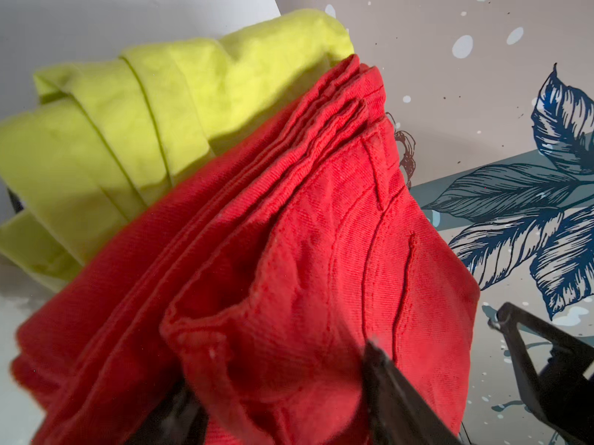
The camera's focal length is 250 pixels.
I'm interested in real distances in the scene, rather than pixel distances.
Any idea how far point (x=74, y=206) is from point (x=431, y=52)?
about 43.1cm
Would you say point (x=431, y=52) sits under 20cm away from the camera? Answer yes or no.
no
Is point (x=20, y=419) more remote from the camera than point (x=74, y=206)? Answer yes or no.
yes
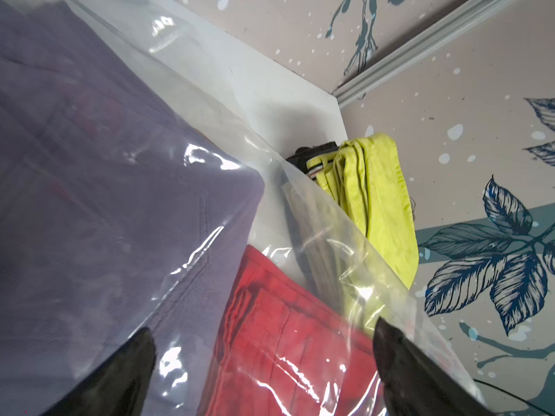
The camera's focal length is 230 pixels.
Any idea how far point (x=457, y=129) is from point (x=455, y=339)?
about 49.1cm
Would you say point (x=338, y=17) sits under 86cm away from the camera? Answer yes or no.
yes
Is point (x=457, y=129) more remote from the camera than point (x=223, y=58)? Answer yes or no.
yes
